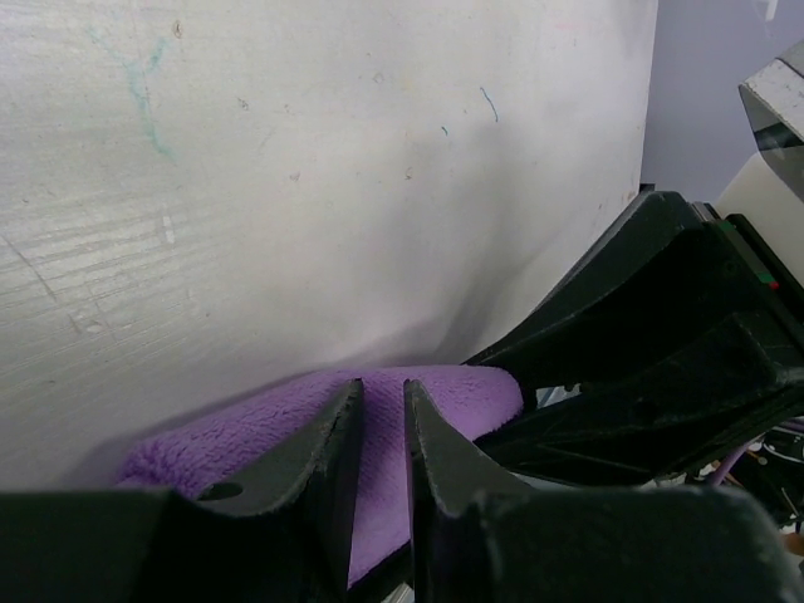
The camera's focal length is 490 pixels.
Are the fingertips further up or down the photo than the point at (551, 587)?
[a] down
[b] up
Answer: [b] up
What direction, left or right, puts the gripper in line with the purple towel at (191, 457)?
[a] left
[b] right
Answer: [a] left
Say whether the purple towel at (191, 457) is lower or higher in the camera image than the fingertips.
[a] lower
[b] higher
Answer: [a] lower
